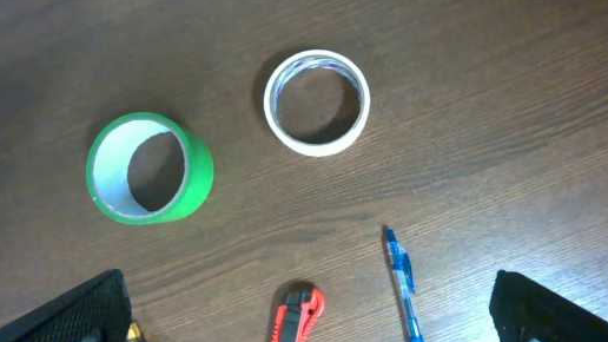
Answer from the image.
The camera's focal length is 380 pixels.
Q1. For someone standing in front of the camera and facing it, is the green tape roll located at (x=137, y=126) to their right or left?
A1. Right

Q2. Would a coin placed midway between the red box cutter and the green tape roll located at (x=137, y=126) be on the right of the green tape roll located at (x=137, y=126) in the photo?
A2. Yes

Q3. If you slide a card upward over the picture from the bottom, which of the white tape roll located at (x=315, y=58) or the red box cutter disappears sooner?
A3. The red box cutter

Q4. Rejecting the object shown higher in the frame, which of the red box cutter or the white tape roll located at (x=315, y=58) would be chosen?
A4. The red box cutter

